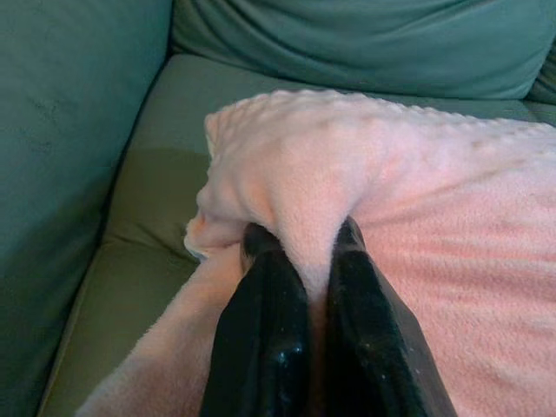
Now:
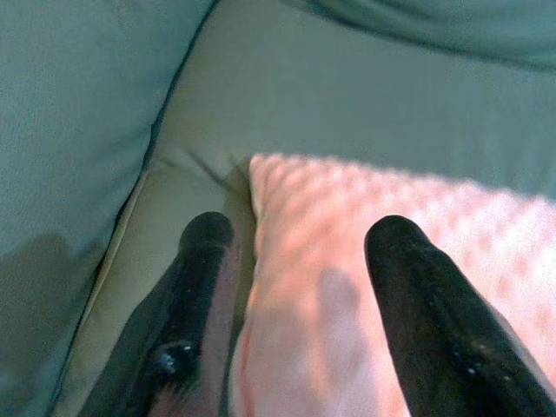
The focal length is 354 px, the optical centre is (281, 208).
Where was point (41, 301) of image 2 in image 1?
out of view
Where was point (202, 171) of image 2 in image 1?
[153, 245]
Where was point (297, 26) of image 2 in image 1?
[238, 88]
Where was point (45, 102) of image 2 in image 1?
out of view
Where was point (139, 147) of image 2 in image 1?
[87, 231]
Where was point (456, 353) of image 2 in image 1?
on the gripper
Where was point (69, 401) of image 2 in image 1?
out of view
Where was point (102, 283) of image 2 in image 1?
[57, 375]
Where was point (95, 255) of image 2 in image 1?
[46, 349]
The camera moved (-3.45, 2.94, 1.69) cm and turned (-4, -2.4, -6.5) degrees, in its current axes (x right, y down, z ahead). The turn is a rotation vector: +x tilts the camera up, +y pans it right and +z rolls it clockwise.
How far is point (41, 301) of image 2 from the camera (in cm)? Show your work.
Match in image 1: out of view, so can't triangulate
Estimated depth ≈ 19.4 cm
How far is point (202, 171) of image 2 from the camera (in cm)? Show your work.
Match in image 1: (153, 245)
Lens distortion: small
Corrected for the turn = (153, 245) rotated by (4, 2.4, 6.5) degrees = (168, 206)
Shift in y = 206 - 171 = 35 px
Pixels from centre = 206 - 208 = -2 px
Depth = (focal length · move down - pixels from centre · move ahead) / shift = (354 · 2.94 - (-2) · 1.69) / 35 = (1040.76 - (-3.38)) / 35 = 1044.14 / 35 = 29.8 cm
